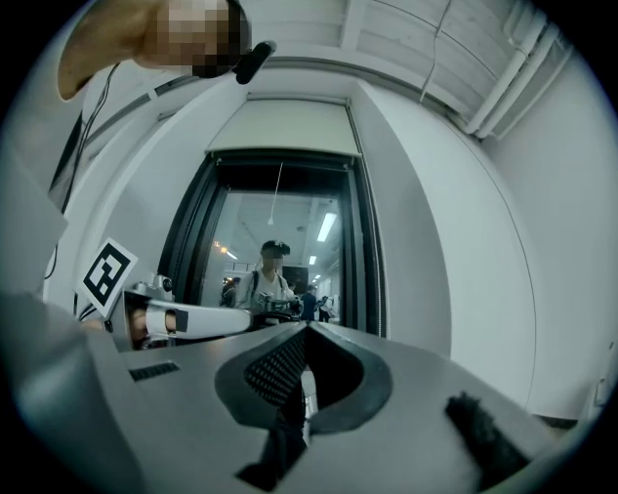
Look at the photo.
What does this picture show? A fisheye view over a grey gripper shows a white-walled room with a dark-framed glass pane, in which a person wearing a cap or headset can be seen, and another person's blurred face at the top left.
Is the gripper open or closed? The gripper looks closed or nearly so, with its jaws close together at the tip.
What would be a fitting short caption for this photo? Gripper camera facing a dark-framed window
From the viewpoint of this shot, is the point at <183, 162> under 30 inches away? yes
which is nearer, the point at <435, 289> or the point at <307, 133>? the point at <435, 289>
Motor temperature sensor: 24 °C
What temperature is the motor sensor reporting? The motor temperature sensor reports 24 °C.
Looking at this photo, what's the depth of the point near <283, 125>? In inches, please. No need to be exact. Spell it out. twenty-five inches
